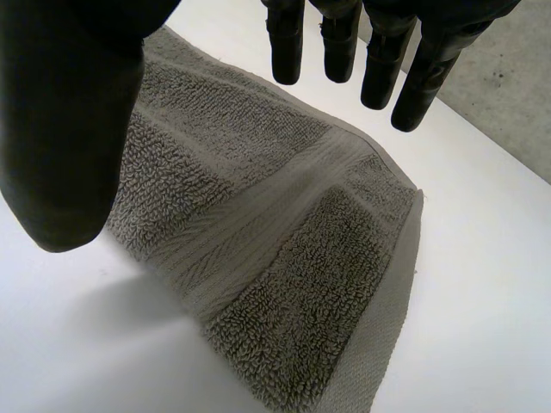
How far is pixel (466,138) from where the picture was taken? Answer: Roughly 499 millimetres from the viewpoint.
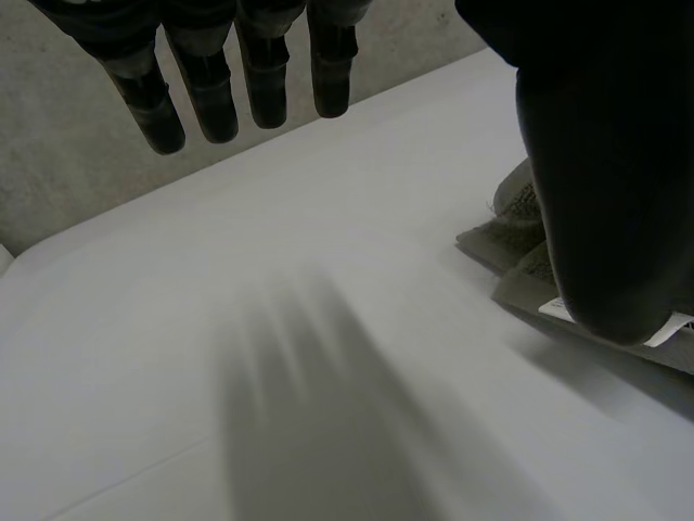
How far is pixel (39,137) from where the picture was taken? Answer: Roughly 583 millimetres from the viewpoint.
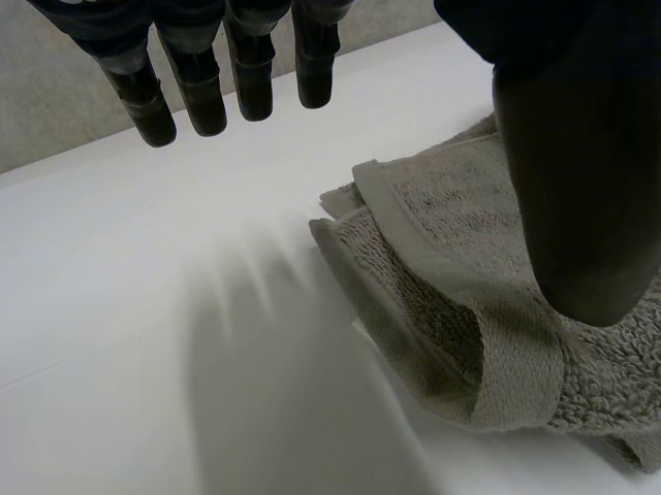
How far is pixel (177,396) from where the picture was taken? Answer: Roughly 175 millimetres from the viewpoint.
